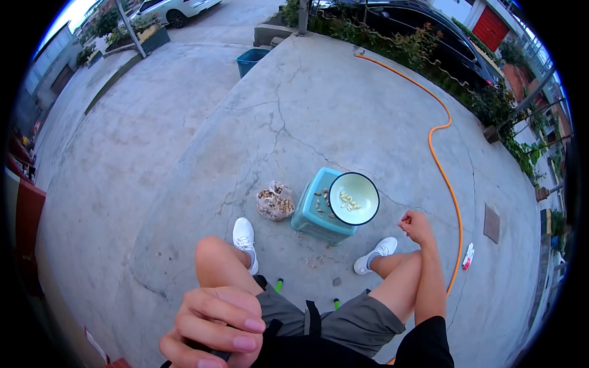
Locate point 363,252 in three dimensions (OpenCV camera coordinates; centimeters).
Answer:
(38.7, 36.7, 92.4)

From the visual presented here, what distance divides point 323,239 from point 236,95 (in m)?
1.157

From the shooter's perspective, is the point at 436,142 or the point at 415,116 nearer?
the point at 436,142

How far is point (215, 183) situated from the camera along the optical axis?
3.333 feet

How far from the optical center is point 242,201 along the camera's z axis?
0.992 meters

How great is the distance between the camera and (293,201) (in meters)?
0.950

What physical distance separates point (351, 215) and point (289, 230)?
1.322 ft

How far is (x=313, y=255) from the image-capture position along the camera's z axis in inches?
35.59

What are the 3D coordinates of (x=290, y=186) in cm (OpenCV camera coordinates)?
(-0.8, 1.0, 100.1)

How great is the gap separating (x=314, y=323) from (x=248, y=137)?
1016mm

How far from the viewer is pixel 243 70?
1572 mm

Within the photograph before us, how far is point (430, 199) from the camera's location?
102.6 centimetres

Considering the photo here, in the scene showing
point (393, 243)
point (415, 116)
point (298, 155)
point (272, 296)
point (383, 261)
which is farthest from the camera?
point (415, 116)

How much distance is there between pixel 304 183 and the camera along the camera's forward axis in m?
1.009

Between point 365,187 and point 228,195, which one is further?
point 228,195

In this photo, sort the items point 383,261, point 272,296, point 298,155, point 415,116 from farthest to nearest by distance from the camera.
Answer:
point 415,116 > point 298,155 > point 383,261 > point 272,296

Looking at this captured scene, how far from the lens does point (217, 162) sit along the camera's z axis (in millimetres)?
1065

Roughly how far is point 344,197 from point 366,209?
10.5 cm

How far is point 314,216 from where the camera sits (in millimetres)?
692

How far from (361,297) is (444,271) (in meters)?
0.897

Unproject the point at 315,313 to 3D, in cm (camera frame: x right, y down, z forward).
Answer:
(7.2, 40.4, 48.8)

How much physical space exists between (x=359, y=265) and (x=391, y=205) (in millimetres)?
415

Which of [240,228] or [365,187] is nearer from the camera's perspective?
[365,187]
